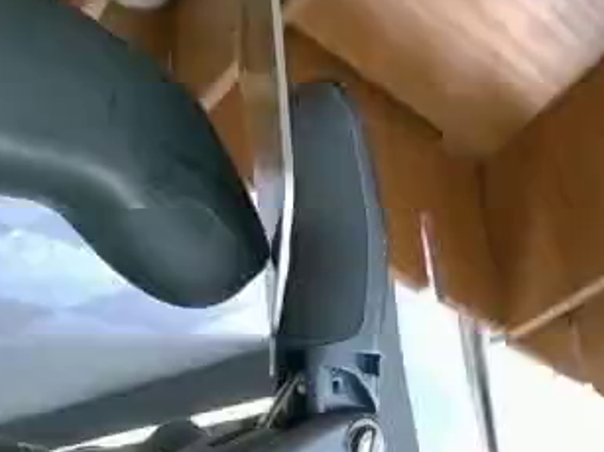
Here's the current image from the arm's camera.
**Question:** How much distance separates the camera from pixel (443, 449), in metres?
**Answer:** 1.276 metres, roughly.

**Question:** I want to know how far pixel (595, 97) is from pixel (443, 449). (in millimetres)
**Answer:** It comes to 1132 millimetres.

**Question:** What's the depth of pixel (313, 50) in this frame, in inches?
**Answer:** That's 8.9 inches.

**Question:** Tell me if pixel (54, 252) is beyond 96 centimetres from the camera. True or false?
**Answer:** true

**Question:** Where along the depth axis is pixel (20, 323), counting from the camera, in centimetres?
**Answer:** The camera is 263.5 centimetres from pixel (20, 323).

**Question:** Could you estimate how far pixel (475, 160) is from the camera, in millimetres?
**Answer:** Estimated at 248 millimetres.

